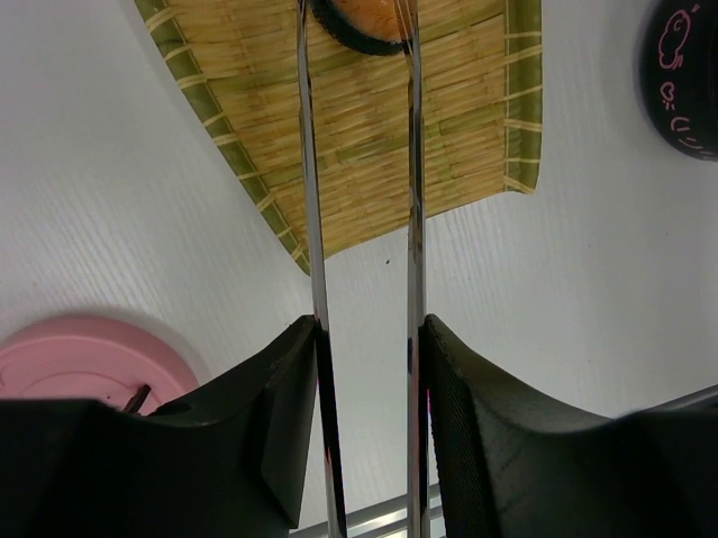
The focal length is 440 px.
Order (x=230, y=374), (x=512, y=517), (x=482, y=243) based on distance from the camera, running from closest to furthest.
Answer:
1. (x=512, y=517)
2. (x=230, y=374)
3. (x=482, y=243)

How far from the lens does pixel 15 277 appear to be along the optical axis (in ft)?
0.739

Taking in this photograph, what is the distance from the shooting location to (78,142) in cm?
21.1

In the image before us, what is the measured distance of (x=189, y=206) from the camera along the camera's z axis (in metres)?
0.228

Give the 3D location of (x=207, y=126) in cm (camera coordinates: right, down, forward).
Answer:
(-6.4, -6.1, 18.7)

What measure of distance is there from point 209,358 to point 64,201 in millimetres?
111

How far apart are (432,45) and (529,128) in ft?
0.203

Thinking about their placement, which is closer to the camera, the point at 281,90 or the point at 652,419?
the point at 652,419

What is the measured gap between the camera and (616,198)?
10.43 inches

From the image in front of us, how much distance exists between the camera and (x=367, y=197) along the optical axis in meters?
0.217

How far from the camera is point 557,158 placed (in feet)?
0.825

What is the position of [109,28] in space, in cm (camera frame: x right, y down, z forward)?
(-11.4, -11.0, 20.0)

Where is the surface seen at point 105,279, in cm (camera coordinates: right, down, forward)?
(-13.4, 0.5, 23.2)

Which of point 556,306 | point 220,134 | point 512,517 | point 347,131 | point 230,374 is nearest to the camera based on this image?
point 512,517

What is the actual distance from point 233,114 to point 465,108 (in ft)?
0.360

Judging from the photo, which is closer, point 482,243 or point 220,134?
point 220,134

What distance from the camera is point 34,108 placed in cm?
20.4

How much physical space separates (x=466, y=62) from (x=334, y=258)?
0.121 metres

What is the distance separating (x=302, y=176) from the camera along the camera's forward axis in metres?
0.209

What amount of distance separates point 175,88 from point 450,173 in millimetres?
139

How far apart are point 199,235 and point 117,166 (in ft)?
0.166

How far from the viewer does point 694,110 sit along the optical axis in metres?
0.213

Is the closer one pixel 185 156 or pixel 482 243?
pixel 185 156
